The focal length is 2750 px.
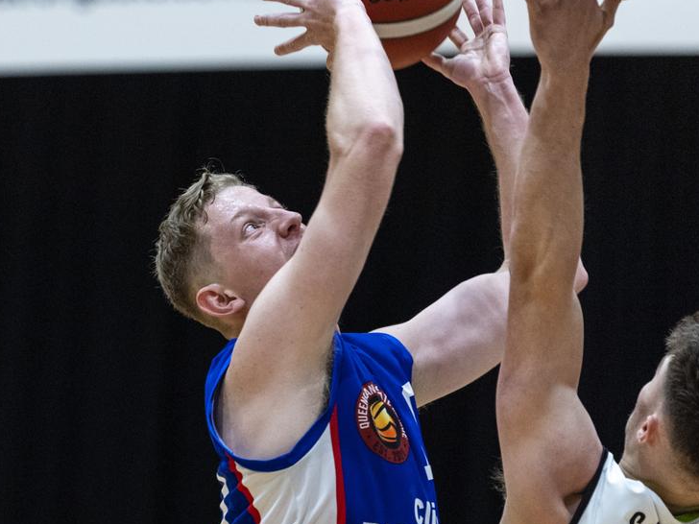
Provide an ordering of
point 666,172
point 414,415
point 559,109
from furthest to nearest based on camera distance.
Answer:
point 666,172 > point 414,415 > point 559,109

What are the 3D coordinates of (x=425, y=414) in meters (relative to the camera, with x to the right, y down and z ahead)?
(0.32, 0.64, 11.62)

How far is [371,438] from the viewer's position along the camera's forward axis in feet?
16.8

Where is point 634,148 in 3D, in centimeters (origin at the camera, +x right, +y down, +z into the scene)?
(116, -47, 1127)

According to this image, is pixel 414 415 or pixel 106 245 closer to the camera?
pixel 414 415

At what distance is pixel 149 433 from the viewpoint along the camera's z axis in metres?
12.4

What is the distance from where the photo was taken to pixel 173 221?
576cm

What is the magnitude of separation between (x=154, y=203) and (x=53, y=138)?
63cm

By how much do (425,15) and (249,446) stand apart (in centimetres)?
123

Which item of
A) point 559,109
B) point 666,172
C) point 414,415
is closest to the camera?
point 559,109

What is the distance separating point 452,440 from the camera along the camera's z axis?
11.5 metres

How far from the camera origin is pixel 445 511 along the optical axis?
11.4 m

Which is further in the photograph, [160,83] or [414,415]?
[160,83]

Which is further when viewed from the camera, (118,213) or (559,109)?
(118,213)

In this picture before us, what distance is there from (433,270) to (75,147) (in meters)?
2.06

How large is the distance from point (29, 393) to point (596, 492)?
833cm

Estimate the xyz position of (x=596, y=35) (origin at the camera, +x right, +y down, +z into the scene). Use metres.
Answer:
(0.39, -0.36, 4.35)

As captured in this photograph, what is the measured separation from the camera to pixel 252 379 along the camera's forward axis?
488 cm

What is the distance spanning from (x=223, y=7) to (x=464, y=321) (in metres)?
5.14

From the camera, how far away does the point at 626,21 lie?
10276mm

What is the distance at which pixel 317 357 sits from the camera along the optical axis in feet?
16.0

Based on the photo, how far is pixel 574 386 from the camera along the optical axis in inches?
183

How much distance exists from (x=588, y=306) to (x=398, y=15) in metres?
5.63
